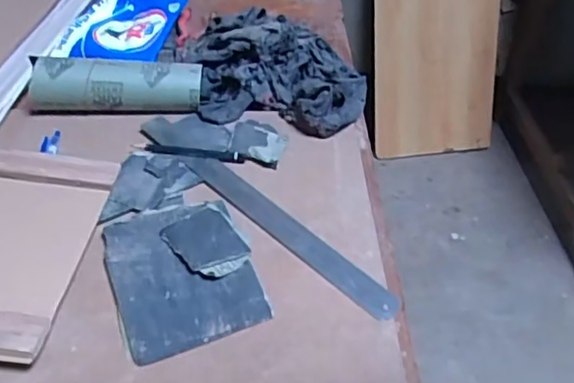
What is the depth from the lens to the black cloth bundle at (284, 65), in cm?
72.7
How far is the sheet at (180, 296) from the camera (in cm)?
51.4
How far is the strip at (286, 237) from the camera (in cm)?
55.9
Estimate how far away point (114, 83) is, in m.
0.635
